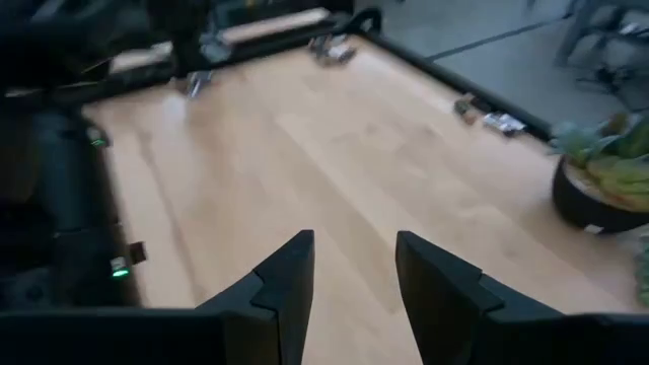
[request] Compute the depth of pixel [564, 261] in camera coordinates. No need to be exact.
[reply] ~337 millimeters
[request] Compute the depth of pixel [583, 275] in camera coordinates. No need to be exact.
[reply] ~324 millimeters
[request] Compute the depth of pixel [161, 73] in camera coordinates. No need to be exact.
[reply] ~603 millimeters
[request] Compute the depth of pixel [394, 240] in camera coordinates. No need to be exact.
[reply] ~359 millimeters
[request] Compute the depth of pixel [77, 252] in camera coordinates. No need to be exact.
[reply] ~129 millimeters
